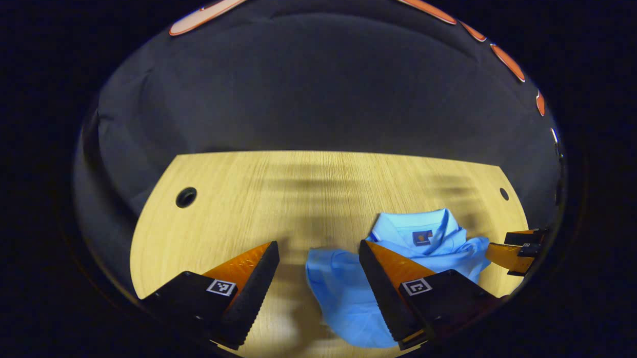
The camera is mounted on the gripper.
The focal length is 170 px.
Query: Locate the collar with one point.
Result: 416,226
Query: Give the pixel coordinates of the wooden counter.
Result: 237,198
